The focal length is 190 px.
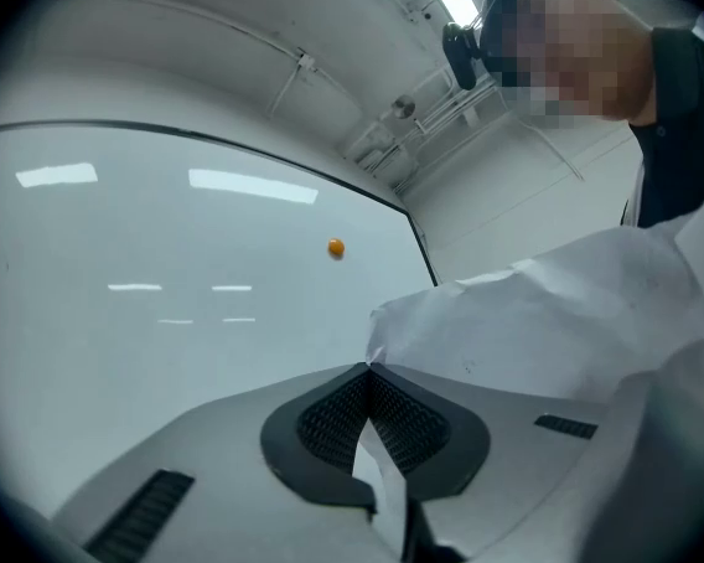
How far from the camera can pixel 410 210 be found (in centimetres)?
218.6

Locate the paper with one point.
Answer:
[552, 324]

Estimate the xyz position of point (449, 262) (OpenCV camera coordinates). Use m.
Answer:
(1.039, -0.199, 1.839)

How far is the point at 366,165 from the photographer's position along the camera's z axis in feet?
5.849

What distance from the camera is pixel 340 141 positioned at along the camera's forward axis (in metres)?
1.508

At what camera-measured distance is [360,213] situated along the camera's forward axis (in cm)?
40.6

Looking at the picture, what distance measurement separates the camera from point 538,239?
3.984 feet

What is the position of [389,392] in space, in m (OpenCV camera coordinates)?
(0.018, 0.056, 0.086)

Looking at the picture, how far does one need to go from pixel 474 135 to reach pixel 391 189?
1.195 metres

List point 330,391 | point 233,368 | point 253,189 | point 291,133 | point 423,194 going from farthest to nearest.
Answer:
1. point 423,194
2. point 291,133
3. point 253,189
4. point 233,368
5. point 330,391

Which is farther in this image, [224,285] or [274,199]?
[274,199]

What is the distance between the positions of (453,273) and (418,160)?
1.388m

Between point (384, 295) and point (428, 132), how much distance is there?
6.743 ft

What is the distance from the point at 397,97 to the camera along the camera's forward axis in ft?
3.434

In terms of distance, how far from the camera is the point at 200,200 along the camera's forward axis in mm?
202

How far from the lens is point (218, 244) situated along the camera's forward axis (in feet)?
0.661

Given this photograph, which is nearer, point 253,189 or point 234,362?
point 234,362

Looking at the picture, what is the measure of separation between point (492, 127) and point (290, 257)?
266.3 centimetres
